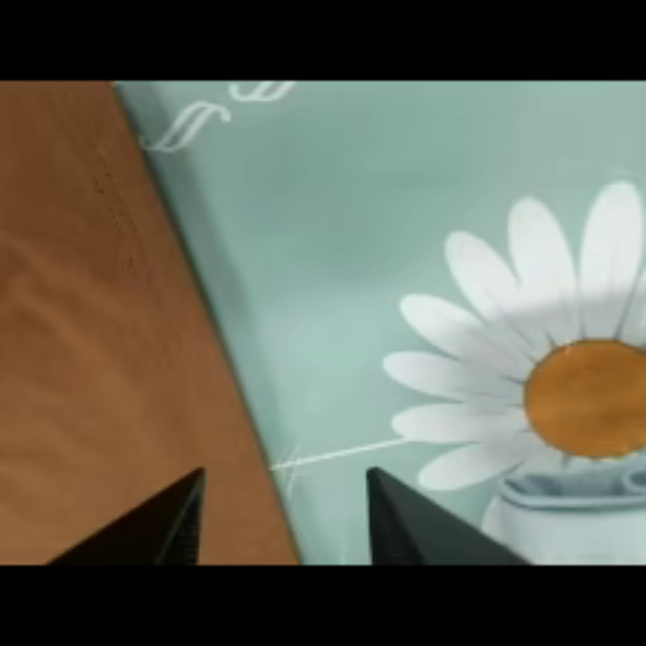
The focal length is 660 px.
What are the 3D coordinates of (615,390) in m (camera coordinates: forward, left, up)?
(0.199, -0.101, -0.010)

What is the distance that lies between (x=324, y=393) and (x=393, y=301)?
4.3cm

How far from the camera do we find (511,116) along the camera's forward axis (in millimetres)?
175

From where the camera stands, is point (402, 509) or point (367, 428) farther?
point (367, 428)

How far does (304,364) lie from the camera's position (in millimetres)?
231

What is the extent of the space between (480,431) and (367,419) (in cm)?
3.8

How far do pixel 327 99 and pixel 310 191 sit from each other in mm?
27

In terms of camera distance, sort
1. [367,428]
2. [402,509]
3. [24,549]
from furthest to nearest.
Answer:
[24,549] → [367,428] → [402,509]

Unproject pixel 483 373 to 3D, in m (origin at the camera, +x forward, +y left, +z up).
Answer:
(0.210, -0.064, -0.005)

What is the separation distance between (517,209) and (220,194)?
0.297 feet

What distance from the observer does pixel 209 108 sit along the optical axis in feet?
0.663

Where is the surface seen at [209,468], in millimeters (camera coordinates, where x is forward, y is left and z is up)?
(265, 29, -44)

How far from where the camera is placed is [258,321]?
0.751ft

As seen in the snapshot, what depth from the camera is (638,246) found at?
0.179 meters

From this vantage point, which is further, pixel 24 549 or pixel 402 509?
pixel 24 549

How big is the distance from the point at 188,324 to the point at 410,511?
113 millimetres

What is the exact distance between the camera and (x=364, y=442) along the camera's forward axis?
236mm

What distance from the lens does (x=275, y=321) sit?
228 mm

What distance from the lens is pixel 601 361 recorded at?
197 mm

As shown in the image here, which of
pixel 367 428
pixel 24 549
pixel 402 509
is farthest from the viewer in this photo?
pixel 24 549

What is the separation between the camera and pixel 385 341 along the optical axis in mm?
216

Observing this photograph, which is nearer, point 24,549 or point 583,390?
point 583,390

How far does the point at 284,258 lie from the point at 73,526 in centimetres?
17.5
